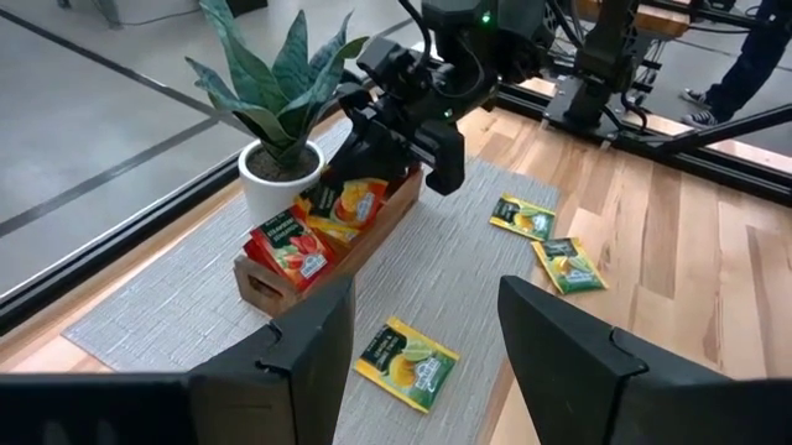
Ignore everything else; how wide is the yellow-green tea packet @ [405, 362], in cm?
7.6 cm
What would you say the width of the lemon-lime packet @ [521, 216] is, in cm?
7.7 cm
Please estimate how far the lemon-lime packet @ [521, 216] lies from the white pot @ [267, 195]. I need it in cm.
31.7 cm
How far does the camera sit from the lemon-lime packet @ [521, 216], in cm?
52.6 cm
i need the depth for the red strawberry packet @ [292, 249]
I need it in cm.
37.6 cm
